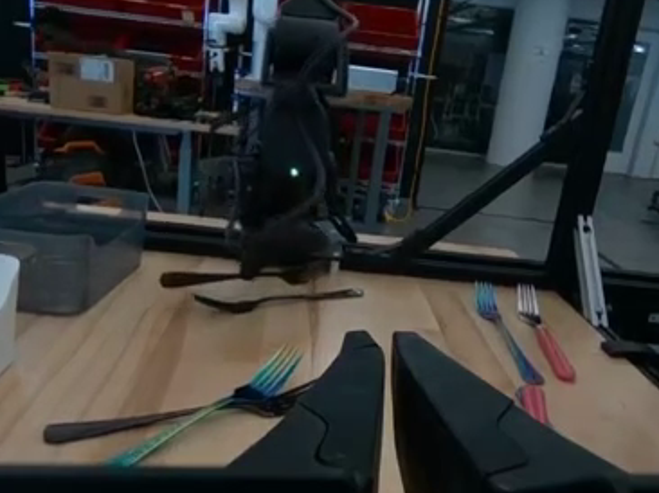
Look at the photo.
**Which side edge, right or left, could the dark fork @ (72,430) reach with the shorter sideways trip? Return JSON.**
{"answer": "left"}

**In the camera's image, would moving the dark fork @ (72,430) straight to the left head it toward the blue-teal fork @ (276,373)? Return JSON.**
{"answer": "no"}

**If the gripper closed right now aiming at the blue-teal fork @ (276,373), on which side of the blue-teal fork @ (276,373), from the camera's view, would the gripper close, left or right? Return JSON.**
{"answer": "right"}

